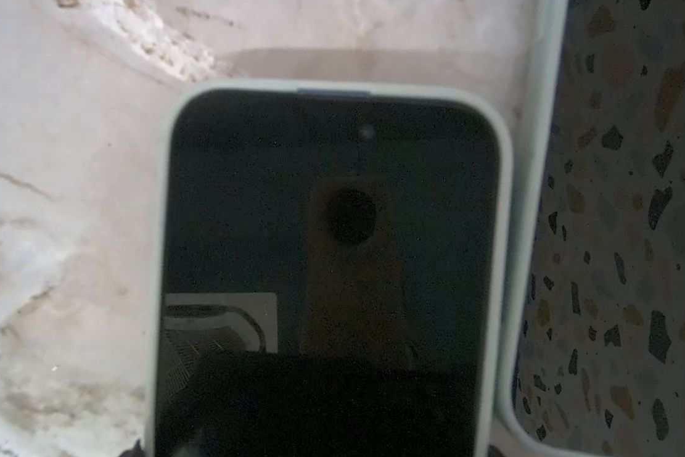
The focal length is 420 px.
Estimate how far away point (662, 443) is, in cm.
8.6
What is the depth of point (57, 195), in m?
0.10
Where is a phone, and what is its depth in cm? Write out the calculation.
Position in the image: (340, 191)
Opposite edges: (157, 336), (495, 360)
Size in pixels = sqrt((495 - 157)^2 + (360 - 336)^2) = 339 px
Actual size ≈ 7.2 cm
Depth = focal length * actual size / size in pixels = 420 * 7.2 / 339 = 8.9 cm
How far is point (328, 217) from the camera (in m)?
0.09
